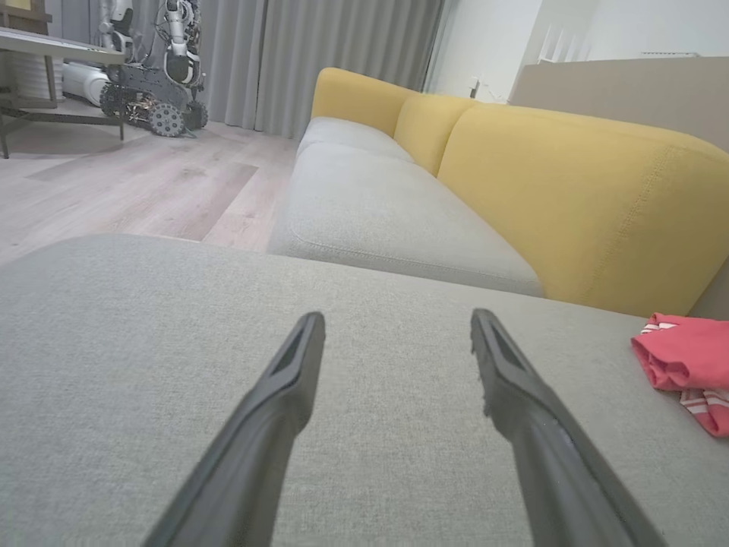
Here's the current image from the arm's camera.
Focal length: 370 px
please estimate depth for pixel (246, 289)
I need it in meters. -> roughly 0.399 meters
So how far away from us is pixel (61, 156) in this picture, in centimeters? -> roughly 174.6 centimeters
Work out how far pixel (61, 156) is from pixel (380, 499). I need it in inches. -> roughly 84.6 inches
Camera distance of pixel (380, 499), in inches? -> roughly 8.6 inches
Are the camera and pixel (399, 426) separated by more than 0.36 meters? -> no
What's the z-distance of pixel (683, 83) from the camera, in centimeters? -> roughly 89.5 centimeters
